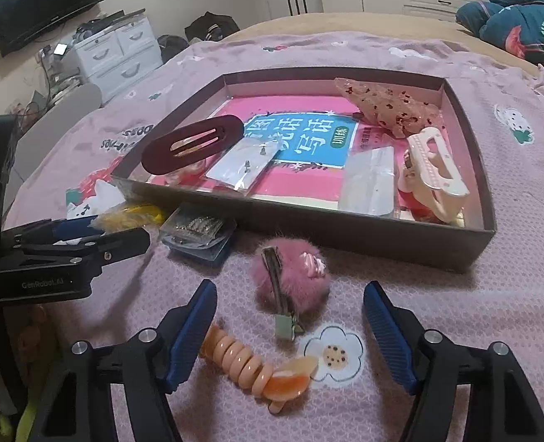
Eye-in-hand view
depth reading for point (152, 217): 7.3 in
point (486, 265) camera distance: 4.5 in
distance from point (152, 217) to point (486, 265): 9.4 in
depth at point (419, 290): 4.7 in
